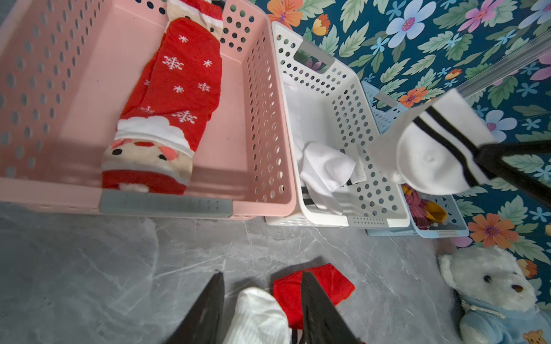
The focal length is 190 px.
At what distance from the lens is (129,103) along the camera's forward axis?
213 mm

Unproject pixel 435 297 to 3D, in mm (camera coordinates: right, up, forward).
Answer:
(343, -237, 388)

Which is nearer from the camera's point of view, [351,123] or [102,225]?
[102,225]

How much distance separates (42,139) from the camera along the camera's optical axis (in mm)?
152

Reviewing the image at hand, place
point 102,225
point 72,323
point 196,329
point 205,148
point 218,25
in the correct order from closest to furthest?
point 196,329
point 72,323
point 102,225
point 205,148
point 218,25

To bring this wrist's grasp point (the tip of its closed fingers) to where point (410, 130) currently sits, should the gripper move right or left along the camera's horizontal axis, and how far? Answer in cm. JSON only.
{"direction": "right", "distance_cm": 14.6}

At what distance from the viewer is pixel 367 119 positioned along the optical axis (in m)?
0.360

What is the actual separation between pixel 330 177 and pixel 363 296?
0.175 metres

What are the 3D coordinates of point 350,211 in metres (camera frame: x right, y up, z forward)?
(0.152, -0.066, 0.350)

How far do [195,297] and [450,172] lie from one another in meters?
0.266

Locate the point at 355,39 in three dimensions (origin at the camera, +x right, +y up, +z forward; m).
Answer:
(0.193, 0.271, 0.416)

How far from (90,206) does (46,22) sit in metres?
0.147

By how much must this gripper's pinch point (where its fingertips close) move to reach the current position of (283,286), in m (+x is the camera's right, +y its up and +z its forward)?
(0.019, -0.071, 0.124)

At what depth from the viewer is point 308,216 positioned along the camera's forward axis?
0.183 m

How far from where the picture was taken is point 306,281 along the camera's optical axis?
3.52 inches

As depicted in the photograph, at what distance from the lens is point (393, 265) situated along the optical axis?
358 millimetres

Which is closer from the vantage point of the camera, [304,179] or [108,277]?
[108,277]

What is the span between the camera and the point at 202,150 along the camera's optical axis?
0.246 m

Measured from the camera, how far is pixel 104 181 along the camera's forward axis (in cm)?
16.9

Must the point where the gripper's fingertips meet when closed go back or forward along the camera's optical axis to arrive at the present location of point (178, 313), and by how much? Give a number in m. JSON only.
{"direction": "forward", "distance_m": 0.078}

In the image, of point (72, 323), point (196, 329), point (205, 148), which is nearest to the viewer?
point (196, 329)

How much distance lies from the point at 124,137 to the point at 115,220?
7.2 cm

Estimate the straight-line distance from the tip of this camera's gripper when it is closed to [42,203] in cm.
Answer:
12.0

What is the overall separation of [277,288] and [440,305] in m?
0.401

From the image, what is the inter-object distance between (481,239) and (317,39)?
0.688m

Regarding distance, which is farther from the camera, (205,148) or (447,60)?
(447,60)

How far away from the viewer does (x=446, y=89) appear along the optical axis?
59.7 centimetres
